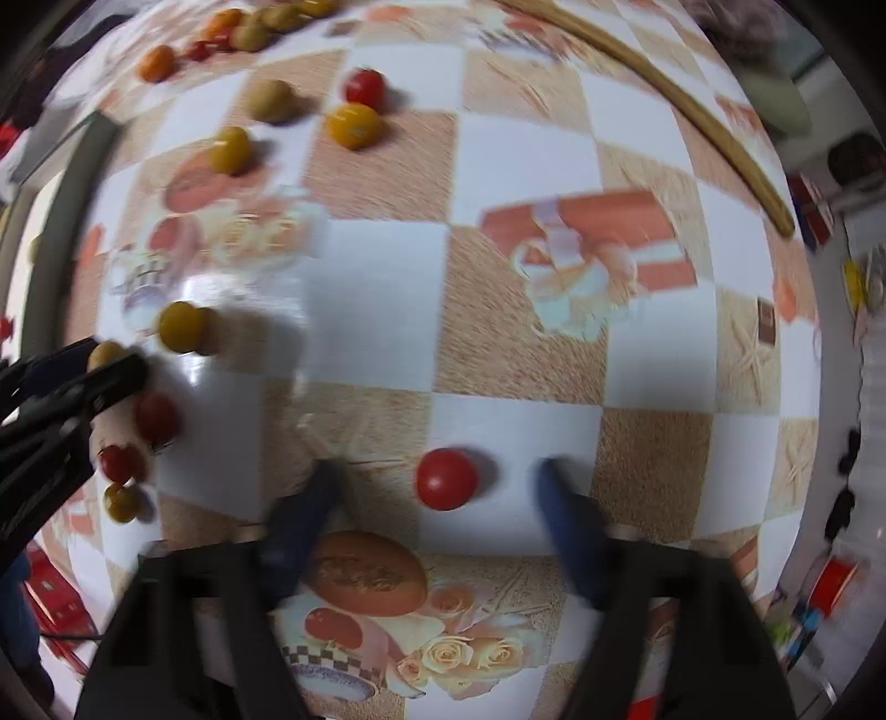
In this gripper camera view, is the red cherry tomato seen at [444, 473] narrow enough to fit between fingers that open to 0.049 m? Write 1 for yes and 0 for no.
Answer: 1
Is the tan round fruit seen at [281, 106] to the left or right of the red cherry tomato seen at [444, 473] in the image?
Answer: left
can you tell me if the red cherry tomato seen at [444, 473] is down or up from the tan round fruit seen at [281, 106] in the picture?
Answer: down
